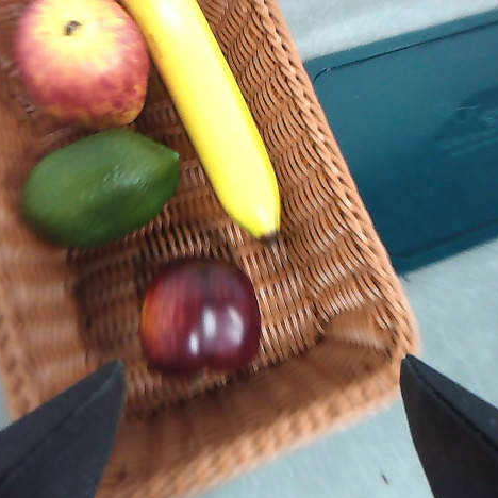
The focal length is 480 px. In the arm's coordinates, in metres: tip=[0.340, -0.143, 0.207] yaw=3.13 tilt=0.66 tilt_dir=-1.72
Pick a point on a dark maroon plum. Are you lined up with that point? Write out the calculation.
Dark maroon plum: pixel (200, 315)
Going straight down, the gripper lands at: (240, 388)
Error right in the picture ≈ -0.021 m
Error up in the picture ≈ 0.034 m
Picture right, in the arm's axes = (cos(yaw), sin(yaw)) = (cos(3.13), sin(3.13)) = (-1.000, 0.012)
Picture up, in the arm's axes = (-sin(yaw), cos(yaw)) = (-0.012, -1.000)
Move = error right × picture right + error up × picture up = -0.021 × (-1.000, 0.012) + 0.034 × (-0.012, -1.000) = (0.021, -0.034) m
New position = tip + move = (0.340, -0.143) + (0.021, -0.034) = (0.361, -0.177) m
Distance to move = √(0.021² + (-0.034)²) = 0.040 m
Lined up (within 0.02 m)? 0.040 ≥ 0.02, so no
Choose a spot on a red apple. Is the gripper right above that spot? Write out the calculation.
Red apple: pixel (84, 59)
Going straight down, the gripper lands at: (240, 388)
Error right in the picture ≈ -0.082 m
Error up in the picture ≈ 0.159 m
Picture right, in the arm's axes = (cos(yaw), sin(yaw)) = (cos(3.13), sin(3.13)) = (-1.000, 0.012)
Picture up, in the arm's axes = (-sin(yaw), cos(yaw)) = (-0.012, -1.000)
Move = error right × picture right + error up × picture up = -0.082 × (-1.000, 0.012) + 0.159 × (-0.012, -1.000) = (0.080, -0.160) m
New position = tip + move = (0.340, -0.143) + (0.080, -0.160) = (0.420, -0.303) m
Distance to move = √(0.080² + (-0.160)²) = 0.179 m
Lined up (within 0.02 m)? 0.179 ≥ 0.02, so no
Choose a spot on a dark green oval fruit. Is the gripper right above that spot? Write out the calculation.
Dark green oval fruit: pixel (100, 186)
Going straight down, the gripper lands at: (240, 388)
Error right in the picture ≈ -0.073 m
Error up in the picture ≈ 0.098 m
Picture right, in the arm's axes = (cos(yaw), sin(yaw)) = (cos(3.13), sin(3.13)) = (-1.000, 0.012)
Picture up, in the arm's axes = (-sin(yaw), cos(yaw)) = (-0.012, -1.000)
Move = error right × picture right + error up × picture up = -0.073 × (-1.000, 0.012) + 0.098 × (-0.012, -1.000) = (0.072, -0.099) m
New position = tip + move = (0.340, -0.143) + (0.072, -0.099) = (0.412, -0.242) m
Distance to move = √(0.072² + (-0.099)²) = 0.122 m
Lined up (within 0.02 m)? 0.122 ≥ 0.02, so no
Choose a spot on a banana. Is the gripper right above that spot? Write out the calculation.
Banana: pixel (214, 105)
Going straight down, the gripper lands at: (240, 388)
Error right in the picture ≈ -0.017 m
Error up in the picture ≈ 0.152 m
Picture right, in the arm's axes = (cos(yaw), sin(yaw)) = (cos(3.13), sin(3.13)) = (-1.000, 0.012)
Picture up, in the arm's axes = (-sin(yaw), cos(yaw)) = (-0.012, -1.000)
Move = error right × picture right + error up × picture up = -0.017 × (-1.000, 0.012) + 0.152 × (-0.012, -1.000) = (0.015, -0.152) m
New position = tip + move = (0.340, -0.143) + (0.015, -0.152) = (0.355, -0.295) m
Distance to move = √(0.015² + (-0.152)²) = 0.153 m
Lined up (within 0.02 m)? 0.153 ≥ 0.02, so no
